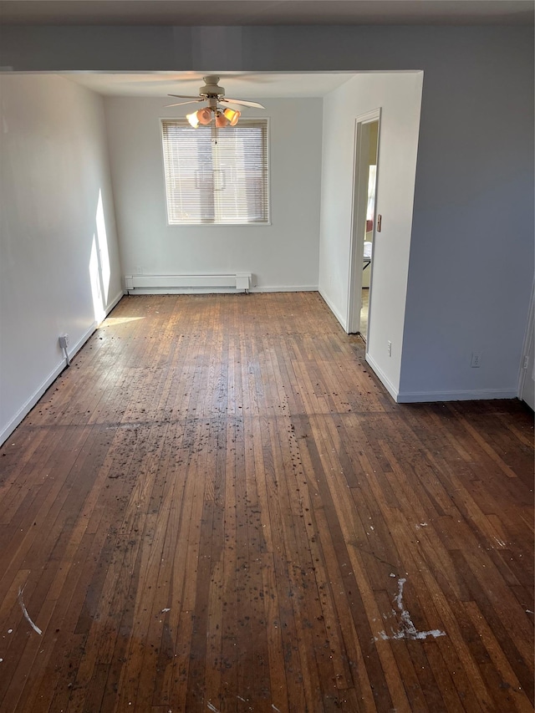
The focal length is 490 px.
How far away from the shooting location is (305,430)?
3.38m

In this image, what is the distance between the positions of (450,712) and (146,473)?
1.93 m

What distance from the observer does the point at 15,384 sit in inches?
136

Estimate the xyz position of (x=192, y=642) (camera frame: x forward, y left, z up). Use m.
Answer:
(1.90, 0.29, -1.11)

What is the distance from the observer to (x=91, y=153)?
5562mm

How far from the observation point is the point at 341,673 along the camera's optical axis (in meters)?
1.78

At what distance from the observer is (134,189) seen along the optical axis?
258 inches

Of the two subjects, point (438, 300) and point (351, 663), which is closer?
point (351, 663)

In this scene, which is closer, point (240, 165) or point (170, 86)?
point (170, 86)

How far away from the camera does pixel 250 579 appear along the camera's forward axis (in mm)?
2184

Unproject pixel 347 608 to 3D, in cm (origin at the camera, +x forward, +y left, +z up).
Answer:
(204, -33, -104)

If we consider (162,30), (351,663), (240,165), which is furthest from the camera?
(240,165)

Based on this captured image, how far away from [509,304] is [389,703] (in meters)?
2.76

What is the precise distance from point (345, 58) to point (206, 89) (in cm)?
192

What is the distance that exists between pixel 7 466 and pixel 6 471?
0.06m

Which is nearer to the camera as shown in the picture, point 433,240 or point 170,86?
point 433,240

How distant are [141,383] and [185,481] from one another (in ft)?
4.91

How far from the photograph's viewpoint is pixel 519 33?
2.96 m

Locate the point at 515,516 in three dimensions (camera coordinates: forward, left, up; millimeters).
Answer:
(2541, -1282, -830)

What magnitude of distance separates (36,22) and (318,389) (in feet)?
9.76

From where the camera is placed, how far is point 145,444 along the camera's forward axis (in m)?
3.25

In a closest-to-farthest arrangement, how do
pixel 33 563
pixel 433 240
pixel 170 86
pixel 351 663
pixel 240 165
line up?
pixel 351 663 → pixel 33 563 → pixel 433 240 → pixel 170 86 → pixel 240 165

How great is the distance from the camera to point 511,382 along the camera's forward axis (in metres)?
3.75
